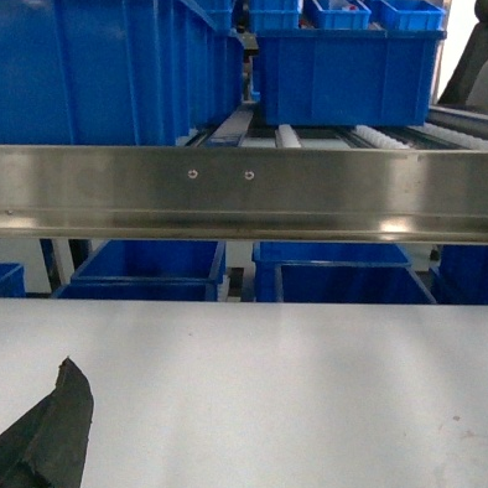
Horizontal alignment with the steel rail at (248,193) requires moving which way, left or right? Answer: left
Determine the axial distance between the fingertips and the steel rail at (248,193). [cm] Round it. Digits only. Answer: 42
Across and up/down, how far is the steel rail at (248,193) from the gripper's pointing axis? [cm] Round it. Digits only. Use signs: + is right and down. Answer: [-1, 12]
